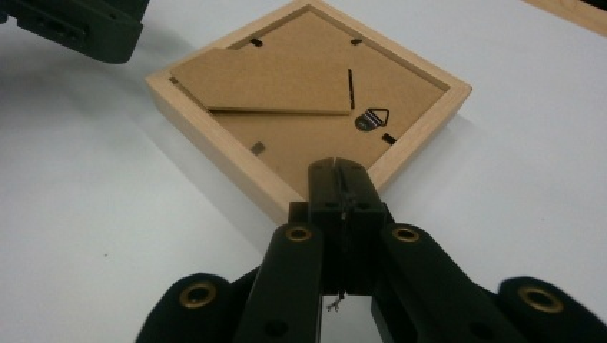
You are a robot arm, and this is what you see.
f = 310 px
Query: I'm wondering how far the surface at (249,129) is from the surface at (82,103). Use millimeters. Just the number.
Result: 113
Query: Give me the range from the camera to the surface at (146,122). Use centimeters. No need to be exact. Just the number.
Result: 18
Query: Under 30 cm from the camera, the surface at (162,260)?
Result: yes
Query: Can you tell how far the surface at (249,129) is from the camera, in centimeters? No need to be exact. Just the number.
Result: 14
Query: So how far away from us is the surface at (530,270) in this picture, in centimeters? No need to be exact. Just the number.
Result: 14
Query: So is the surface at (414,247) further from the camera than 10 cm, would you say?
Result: no
